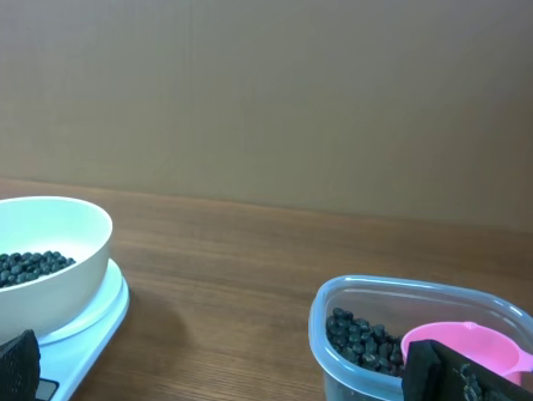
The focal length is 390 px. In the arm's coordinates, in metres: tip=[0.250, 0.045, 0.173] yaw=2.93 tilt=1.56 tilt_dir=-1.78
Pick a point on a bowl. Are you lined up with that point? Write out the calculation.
Bowl: pixel (42, 223)
Where the gripper would land if lowered straight down: below the picture
Offset right in the picture: about -0.190 m
Offset up in the picture: about 0.281 m
Picture right, in the arm's axes = (cos(yaw), sin(yaw)) = (cos(2.93), sin(2.93)) = (-0.978, 0.210)
Picture up, in the arm's axes = (-sin(yaw), cos(yaw)) = (-0.210, -0.978)
Move = offset right * picture right + offset up * picture up = -0.190 * (-0.978, 0.210) + 0.281 * (-0.210, -0.978) = (0.127, -0.315) m
Goal = tip + move = (0.250, 0.045) + (0.127, -0.315) = (0.377, -0.270) m
Distance to move = sqrt(0.127^2 + (-0.315)^2) = 0.340 m
Lined up (within 0.02 m)? 0.340 >= 0.02, so no
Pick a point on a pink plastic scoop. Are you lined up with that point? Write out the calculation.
Pink plastic scoop: pixel (477, 341)
Where the gripper would land if lowered straight down: below the picture
Offset right in the picture: about 0.184 m
Offset up in the picture: about 0.145 m
Picture right, in the arm's axes = (cos(yaw), sin(yaw)) = (cos(2.93), sin(2.93)) = (-0.978, 0.210)
Picture up, in the arm's axes = (-sin(yaw), cos(yaw)) = (-0.210, -0.978)
Move = offset right * picture right + offset up * picture up = 0.184 * (-0.978, 0.210) + 0.145 * (-0.210, -0.978) = (-0.210, -0.103) m
Goal = tip + move = (0.250, 0.045) + (-0.210, -0.103) = (0.040, -0.058) m
Distance to move = sqrt((-0.210)^2 + (-0.103)^2) = 0.234 m
Lined up (within 0.02 m)? 0.234 >= 0.02, so no
